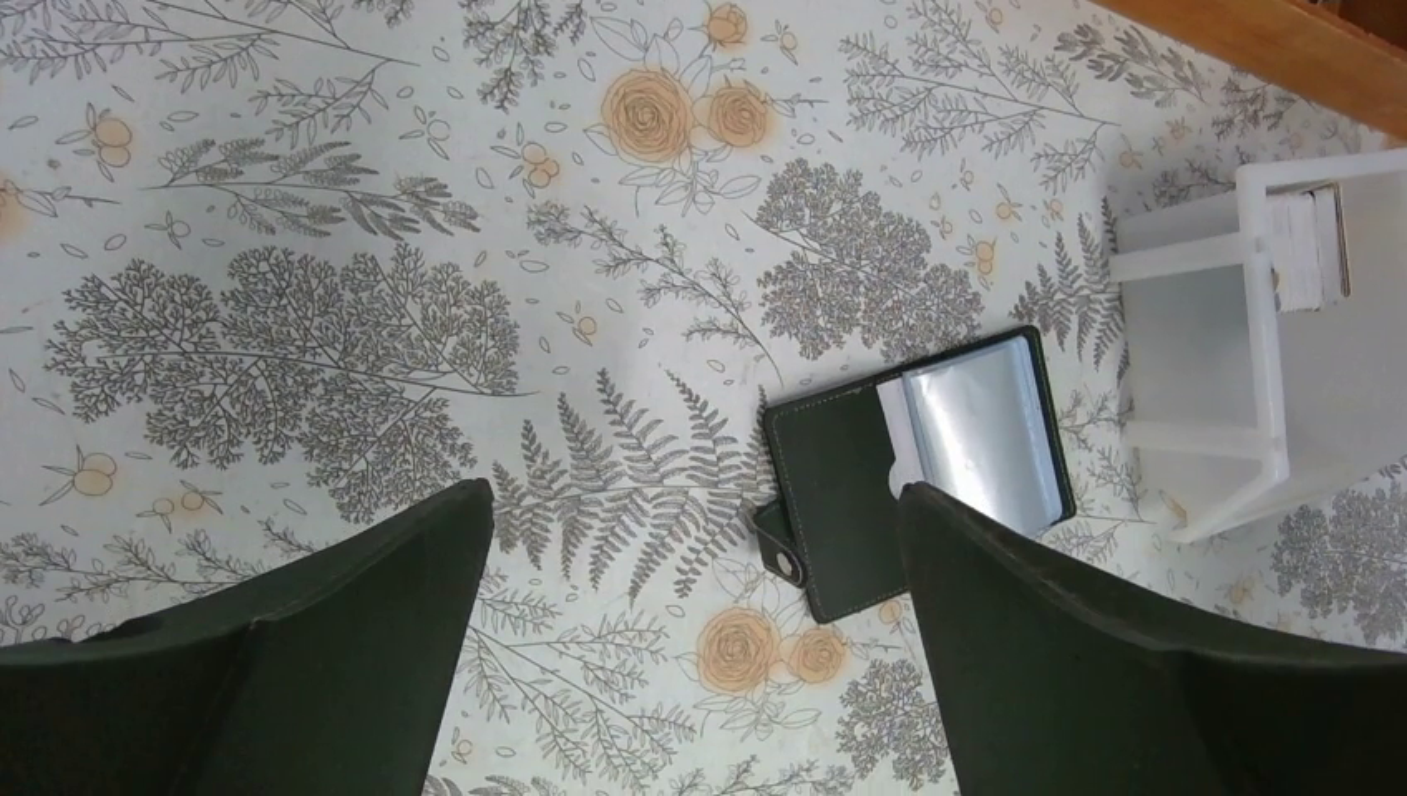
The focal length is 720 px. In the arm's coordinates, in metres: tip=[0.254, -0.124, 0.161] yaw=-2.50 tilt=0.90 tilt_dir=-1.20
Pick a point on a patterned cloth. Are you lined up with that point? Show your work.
Patterned cloth: pixel (427, 244)
Where the gripper would land, going straight down: (582, 444)
Gap right in the picture ~ -0.061 m
Gap up in the picture ~ 0.079 m
Picture right, in the arm's axes = (cos(yaw), sin(yaw)) = (cos(-2.50), sin(-2.50)) = (-0.801, -0.598)
Picture up, in the arm's axes = (-sin(yaw), cos(yaw)) = (0.598, -0.801)
Move = gap right * picture right + gap up * picture up = -0.061 * (-0.801, -0.598) + 0.079 * (0.598, -0.801) = (0.096, -0.027) m
New position = tip + move = (0.254, -0.124) + (0.096, -0.027) = (0.350, -0.151) m
Length of the move = sqrt(0.096**2 + (-0.027)**2) = 0.100 m
Lined up (within 0.02 m)? 0.100 >= 0.02, so no
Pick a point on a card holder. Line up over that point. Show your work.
Card holder: pixel (828, 543)
Where the gripper would land, going straight down: (582, 444)
Gap right in the picture ~ 0.111 m
Gap up in the picture ~ -0.047 m
Picture right, in the arm's axes = (cos(yaw), sin(yaw)) = (cos(-2.50), sin(-2.50)) = (-0.801, -0.598)
Picture up, in the arm's axes = (-sin(yaw), cos(yaw)) = (0.598, -0.801)
Move = gap right * picture right + gap up * picture up = 0.111 * (-0.801, -0.598) + (-0.047) * (0.598, -0.801) = (-0.117, -0.029) m
New position = tip + move = (0.254, -0.124) + (-0.117, -0.029) = (0.137, -0.153) m
Length of the move = sqrt((-0.117)**2 + (-0.029)**2) = 0.121 m
Lined up to begin with (within 0.02 m)? 0.121 >= 0.02, so no
